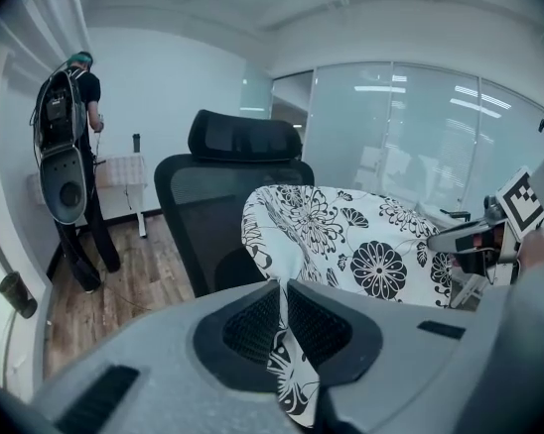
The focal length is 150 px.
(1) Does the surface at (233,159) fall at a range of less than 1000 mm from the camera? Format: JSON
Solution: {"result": true}
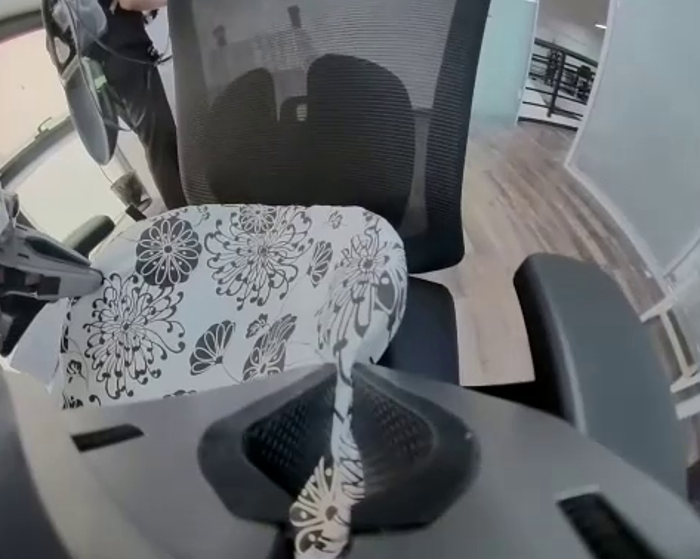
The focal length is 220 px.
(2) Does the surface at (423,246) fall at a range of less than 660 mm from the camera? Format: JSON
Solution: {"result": true}
